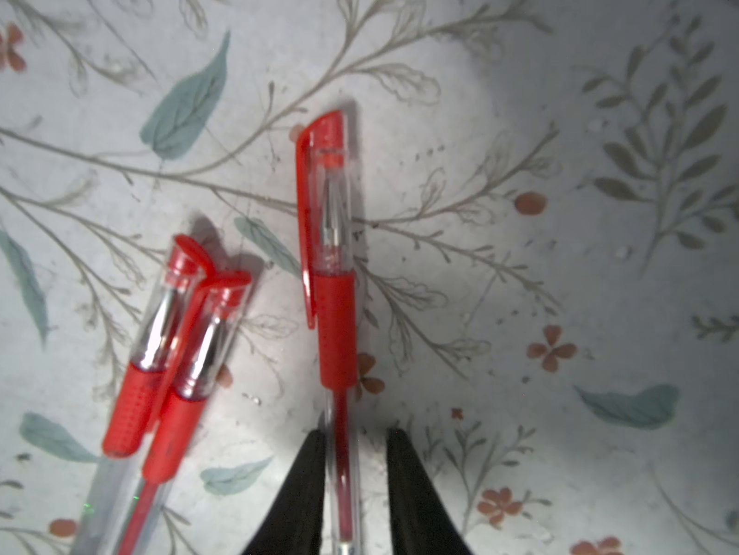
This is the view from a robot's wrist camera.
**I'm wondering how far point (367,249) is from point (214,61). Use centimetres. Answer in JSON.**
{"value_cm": 6.0}

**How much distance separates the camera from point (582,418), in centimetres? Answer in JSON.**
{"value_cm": 9.2}

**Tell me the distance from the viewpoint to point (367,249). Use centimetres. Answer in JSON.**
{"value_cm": 8.5}

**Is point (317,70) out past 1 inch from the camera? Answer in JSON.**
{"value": true}

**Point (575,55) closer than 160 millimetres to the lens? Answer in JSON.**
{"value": true}

